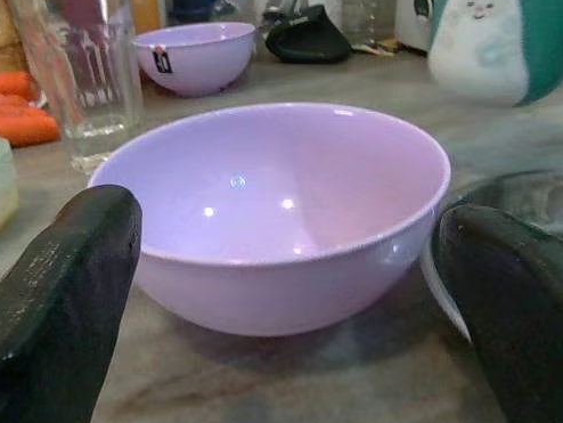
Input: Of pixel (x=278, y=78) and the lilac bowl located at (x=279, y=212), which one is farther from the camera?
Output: Pixel (x=278, y=78).
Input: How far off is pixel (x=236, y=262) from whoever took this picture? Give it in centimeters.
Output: Approximately 13.0 centimeters.
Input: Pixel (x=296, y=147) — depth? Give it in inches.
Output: Approximately 9.5 inches.
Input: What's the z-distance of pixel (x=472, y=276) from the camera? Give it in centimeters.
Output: Approximately 9.0 centimeters.
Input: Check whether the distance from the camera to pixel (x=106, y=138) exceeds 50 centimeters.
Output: No.
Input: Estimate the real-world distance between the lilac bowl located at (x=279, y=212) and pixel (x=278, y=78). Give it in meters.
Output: Approximately 0.346 meters.
